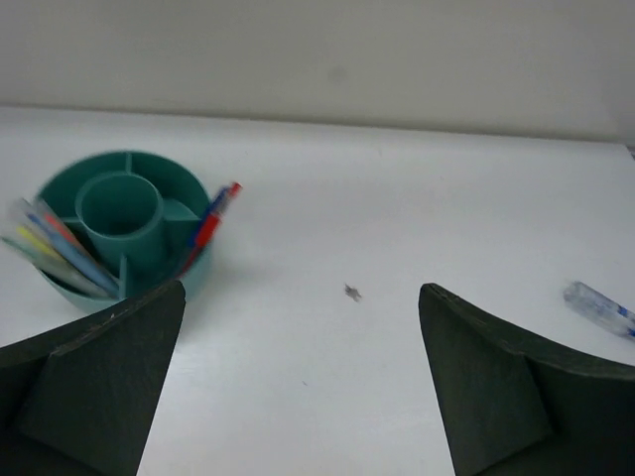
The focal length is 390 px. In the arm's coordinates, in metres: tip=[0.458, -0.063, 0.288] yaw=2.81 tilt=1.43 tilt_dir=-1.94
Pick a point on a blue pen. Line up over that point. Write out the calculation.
Blue pen: pixel (63, 247)
Spot straight below the gripper: (238, 401)
Error right in the image ~ -0.153 m
Error up in the image ~ 0.088 m
Image right, in the arm's axes = (cos(yaw), sin(yaw)) = (cos(2.81), sin(2.81)) = (-0.946, 0.326)
Image up, in the arm's axes = (-sin(yaw), cos(yaw)) = (-0.326, -0.946)
Move = error right * image right + error up * image up = -0.153 * (-0.946, 0.326) + 0.088 * (-0.326, -0.946) = (0.116, -0.133) m
Target = tip + move = (0.458, -0.063) + (0.116, -0.133) = (0.574, -0.196) m
Length of the move = sqrt(0.116**2 + (-0.133)**2) = 0.176 m
Lined up to begin with (within 0.02 m)? 0.176 >= 0.02, so no
